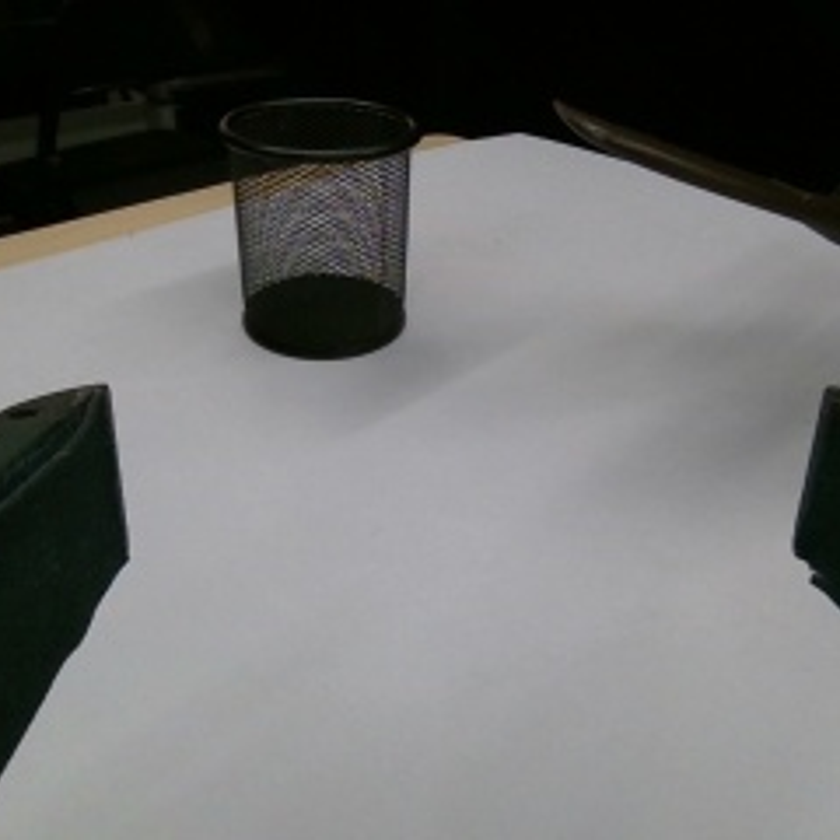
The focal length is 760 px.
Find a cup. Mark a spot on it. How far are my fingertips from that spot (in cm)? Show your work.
Where the fingertips would meet: pixel (480, 433), depth ≈ 11.2 cm
Cup: pixel (337, 264), depth ≈ 33.8 cm
Ahead = object depth − fingertip depth = 33.8 − 11.2 = 22.6 cm
Right of the fingertips ≈ -4.3 cm
Down from the fingertips ≈ -7.1 cm
Total distance = √(ahead² + right² + down²) = √(22.6² + (-4.3)² + (-7.1)²) = 24.1 cm
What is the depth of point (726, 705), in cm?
21.8
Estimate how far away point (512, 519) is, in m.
0.278
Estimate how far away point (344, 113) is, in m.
0.367
